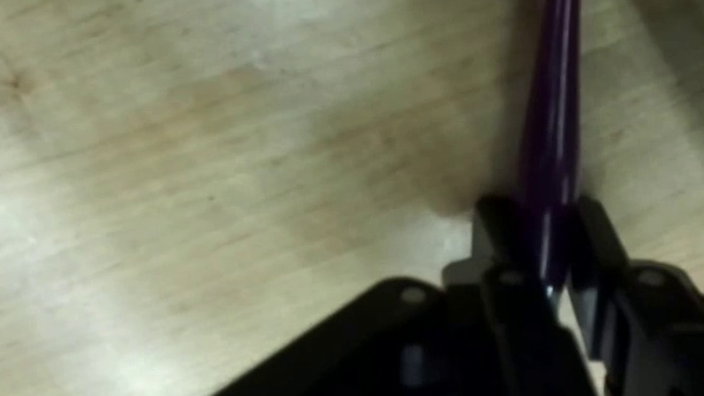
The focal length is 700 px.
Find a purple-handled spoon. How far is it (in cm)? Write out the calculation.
Location: (552, 114)
Endpoints: (529, 95), (578, 98)
Apparent size = √((578 − 529)² + (98 − 95)²) = 49 px
True size ≈ 1.0 cm
Depth = focal length × true size ÷ apparent size = 700 × 1.0 ÷ 49 = 14.3 cm
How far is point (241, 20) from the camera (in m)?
0.154
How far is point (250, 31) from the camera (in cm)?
15.5
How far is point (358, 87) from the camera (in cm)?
15.9
